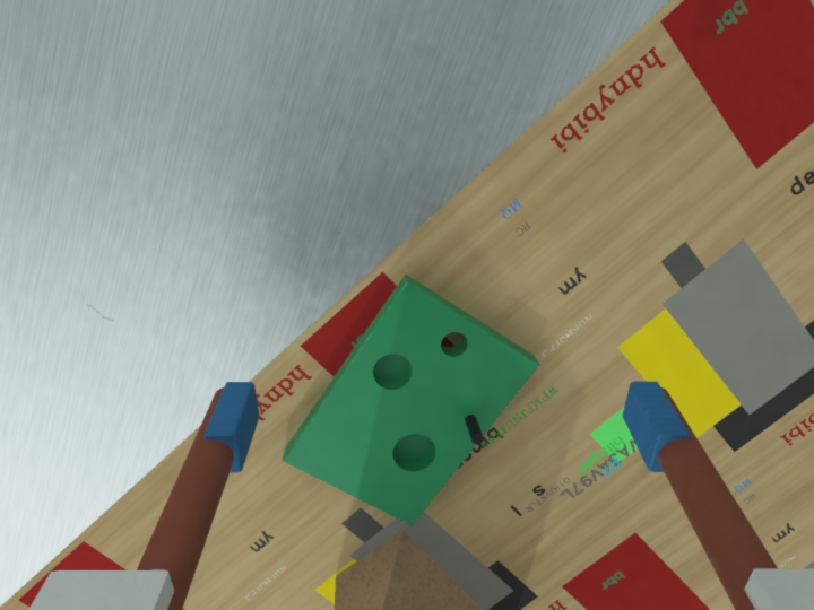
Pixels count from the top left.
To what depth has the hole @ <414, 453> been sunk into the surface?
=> 6 millimeters
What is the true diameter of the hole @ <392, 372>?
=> 13 millimeters
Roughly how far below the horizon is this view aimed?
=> 70°
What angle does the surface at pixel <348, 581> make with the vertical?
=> 0°
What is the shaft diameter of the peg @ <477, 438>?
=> 4 millimeters
